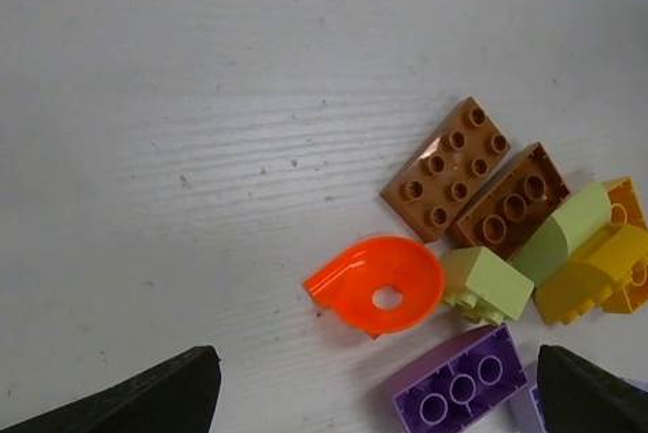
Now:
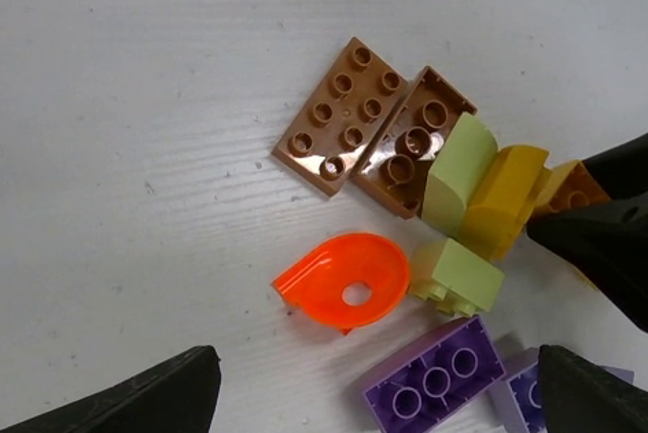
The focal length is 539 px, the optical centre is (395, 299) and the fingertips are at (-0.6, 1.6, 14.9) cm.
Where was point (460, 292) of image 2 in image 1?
[491, 300]
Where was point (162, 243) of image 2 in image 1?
[195, 239]
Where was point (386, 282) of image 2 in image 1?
[419, 288]
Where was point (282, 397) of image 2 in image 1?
[308, 399]
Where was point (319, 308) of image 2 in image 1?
[349, 311]
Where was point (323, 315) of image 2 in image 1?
[353, 318]
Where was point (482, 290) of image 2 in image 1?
[511, 299]
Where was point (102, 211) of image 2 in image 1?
[136, 203]
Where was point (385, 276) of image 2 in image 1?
[417, 282]
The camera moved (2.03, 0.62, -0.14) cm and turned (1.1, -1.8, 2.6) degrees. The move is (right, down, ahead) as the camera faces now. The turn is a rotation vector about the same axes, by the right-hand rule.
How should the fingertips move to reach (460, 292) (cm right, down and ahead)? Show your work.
Same point in image 1: (491, 300)
Lens distortion: small
Corrected for the turn = (491, 300) rotated by (-1.1, 1.8, -2.6) degrees = (509, 306)
Parallax in x = 509 − 460 = 49 px
Pixels from centre = 509 − 395 = 114 px
Depth = (focal length × move right − pixels from centre × move ahead) / parallax = (539 × 2.03 − 114 × (-0.14)) / 49 = (1094.17 − (-15.96)) / 49 = 1110.13 / 49 = 22.7 cm
Right of the camera = (x − centre x) × depth / focal length = (460 − 395) × 22.7 / 539 = 2.7 cm
Down from the camera = (y − centre y) × depth / focal length = (292 − 299) × 22.7 / 539 = -0.3 cm
Offset = (right, down, depth) − fingertips = (2.7, -0.3, 22.7) − (-0.6, 1.6, 14.9) = (3.3, -1.9, 7.8) cm
Is that point where the fingertips would close? no
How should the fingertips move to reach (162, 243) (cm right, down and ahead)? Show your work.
Same point in image 1: (195, 239)
Lens distortion: small
Corrected for the turn = (195, 239) rotated by (-1.1, 1.8, -2.6) degrees = (212, 259)
Parallax in x = 212 − 162 = 50 px
Pixels from centre = 212 − 395 = -183 px
Depth = (focal length × move right − pixels from centre × move ahead) / parallax = (539 × 2.03 − (-183) × (-0.14)) / 50 = (1094.17 − 25.62) / 50 = 1068.55 / 50 = 21.4 cm
Right of the camera = (x − centre x) × depth / focal length = (162 − 395) × 21.4 / 539 = -9.3 cm
Down from the camera = (y − centre y) × depth / focal length = (243 − 299) × 21.4 / 539 = -2.2 cm
Offset = (right, down, depth) − fingertips = (-9.3, -2.2, 21.4) − (-0.6, 1.6, 14.9) = (-8.7, -3.8, 6.5) cm
Is that point where the fingertips would close? no
